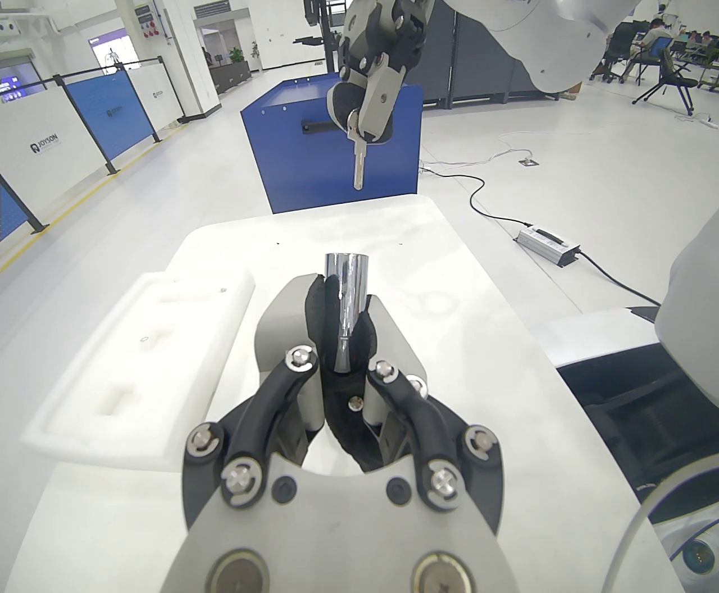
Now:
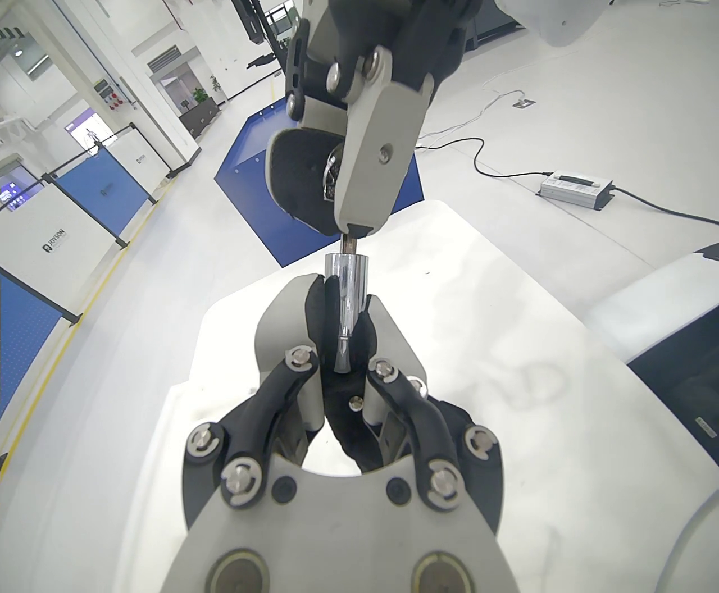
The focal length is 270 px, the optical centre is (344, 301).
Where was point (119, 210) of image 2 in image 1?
[119, 135]
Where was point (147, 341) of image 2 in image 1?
[110, 267]
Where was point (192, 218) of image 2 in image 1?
[192, 166]
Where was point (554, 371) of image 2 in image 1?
[475, 324]
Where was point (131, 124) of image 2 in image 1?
[159, 58]
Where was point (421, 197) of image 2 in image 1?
[414, 192]
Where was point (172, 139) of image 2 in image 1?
[195, 86]
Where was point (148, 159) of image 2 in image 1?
[165, 97]
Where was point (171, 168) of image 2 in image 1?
[184, 114]
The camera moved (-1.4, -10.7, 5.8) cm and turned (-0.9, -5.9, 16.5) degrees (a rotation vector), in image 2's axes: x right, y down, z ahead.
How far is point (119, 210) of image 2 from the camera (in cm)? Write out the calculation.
In image 1: (119, 135)
Lens distortion: too large to triangulate
Estimated depth ≈ 385.7 cm
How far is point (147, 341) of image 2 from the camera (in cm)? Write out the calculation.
In image 1: (110, 267)
Lens distortion: too large to triangulate
Estimated depth ≈ 185.5 cm
